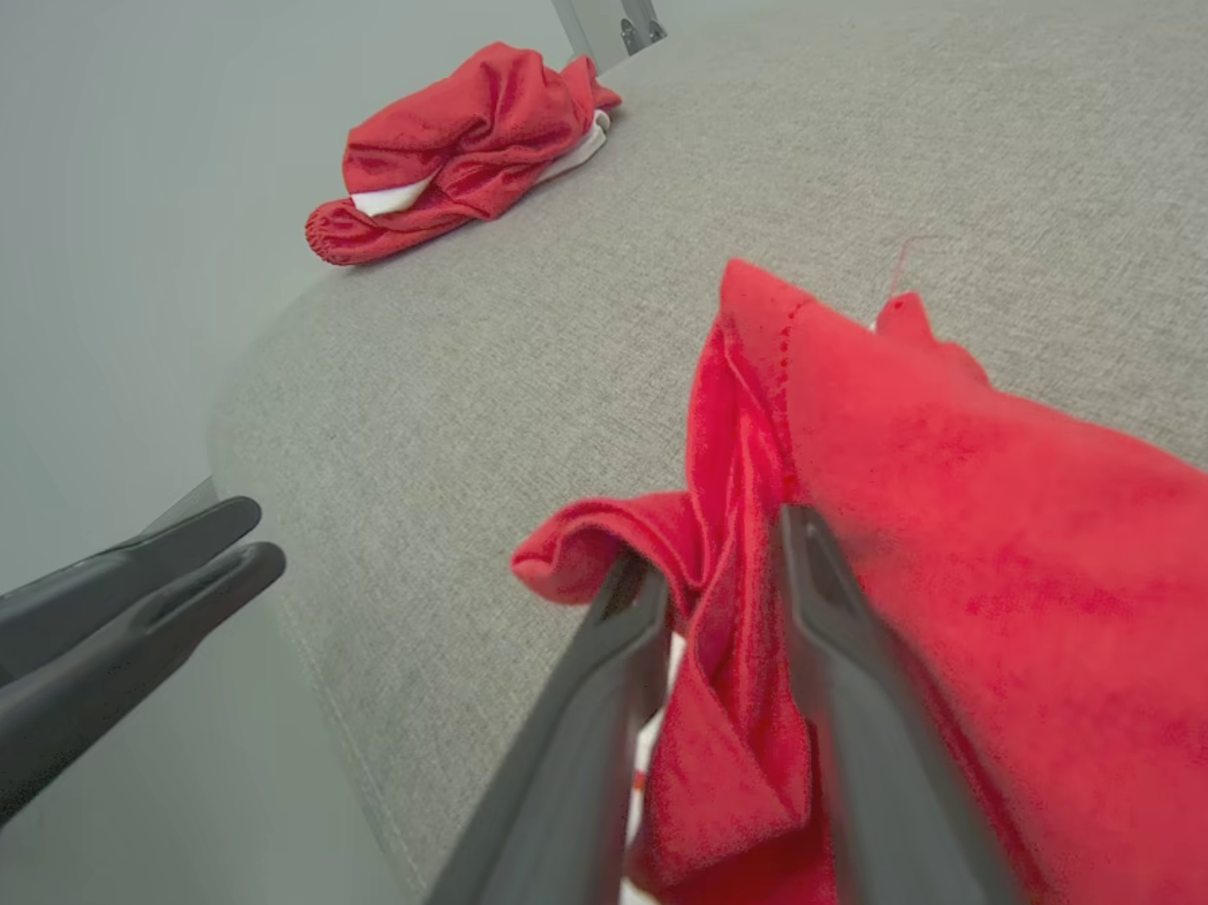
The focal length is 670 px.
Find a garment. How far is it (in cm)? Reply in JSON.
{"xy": [499, 128], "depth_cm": 33.1}
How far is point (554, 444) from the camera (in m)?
0.229
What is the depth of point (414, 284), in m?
0.349
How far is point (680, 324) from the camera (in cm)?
23.7
